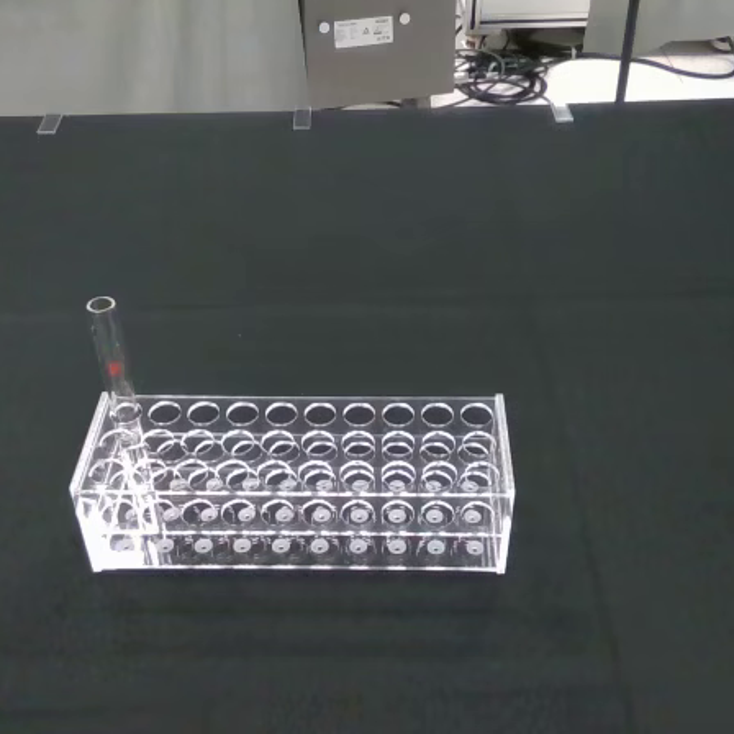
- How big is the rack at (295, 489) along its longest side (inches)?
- 10.0 inches
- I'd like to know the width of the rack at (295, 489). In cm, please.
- 11.6 centimeters
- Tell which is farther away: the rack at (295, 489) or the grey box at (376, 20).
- The grey box
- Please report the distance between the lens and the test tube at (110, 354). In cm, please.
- 59.2 centimeters
